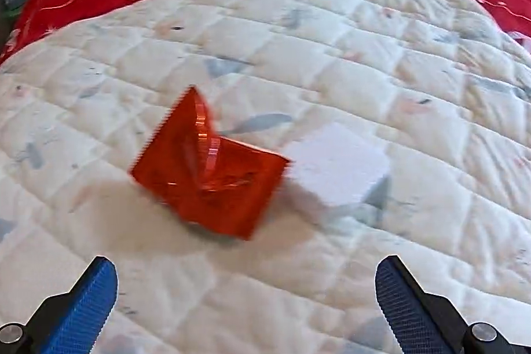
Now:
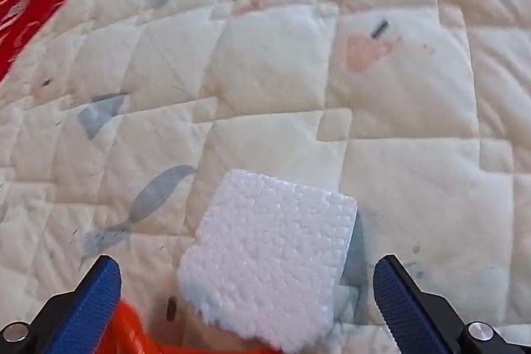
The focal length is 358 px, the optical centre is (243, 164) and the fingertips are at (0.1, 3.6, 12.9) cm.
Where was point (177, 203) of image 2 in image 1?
[275, 132]
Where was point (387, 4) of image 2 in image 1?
[431, 93]
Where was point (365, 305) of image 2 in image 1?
[381, 217]
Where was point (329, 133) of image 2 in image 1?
[381, 134]
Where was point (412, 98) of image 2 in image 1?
[431, 137]
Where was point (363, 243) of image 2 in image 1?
[387, 185]
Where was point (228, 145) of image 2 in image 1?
[320, 117]
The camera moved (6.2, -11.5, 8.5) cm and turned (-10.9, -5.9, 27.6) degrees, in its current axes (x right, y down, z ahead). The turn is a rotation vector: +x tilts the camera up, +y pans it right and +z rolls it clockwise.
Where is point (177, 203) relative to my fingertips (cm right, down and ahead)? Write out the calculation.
Same point in image 1: (275, 132)
Lens distortion: small
Without the rotation = (275, 132) rotated by (10.9, 5.9, -27.6) degrees = (277, 42)
Disparity in y = 42 - 203 = -161 px
Pixels from centre = 42 - 164 = -122 px
Depth = (focal length * move down - pixels from centre * move ahead) / disparity = (358 * (-11.5) - (-122) * 8.5) / (-161) = (-4117 - (-1037)) / (-161) = -3080 / (-161) = 19.1 cm
Right of the camera = (x - centre x) * depth / focal length = (177 - 243) * 19.1 / 358 = -3.5 cm
Down from the camera = (y - centre y) * depth / focal length = (203 - 164) * 19.1 / 358 = 2.1 cm
From the fingertips = (right, down, depth) - fingertips = (-3.5, 2.1, 19.1) - (0.1, 3.6, 12.9) = (-3.6, -1.5, 6.2) cm
Would closing now pinch that exact spot? no
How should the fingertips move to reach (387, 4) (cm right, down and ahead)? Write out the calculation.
Same point in image 1: (431, 93)
Lens distortion: too large to triangulate
Depth ~ 17.8 cm
Right of the camera ~ 8.2 cm
Down from the camera ~ -9.1 cm
From the fingertips = (right, down, depth) - fingertips = (8.2, -9.1, 17.8) - (0.1, 3.6, 12.9) = (8.1, -12.7, 4.9) cm
Would closing now pinch that exact spot? no
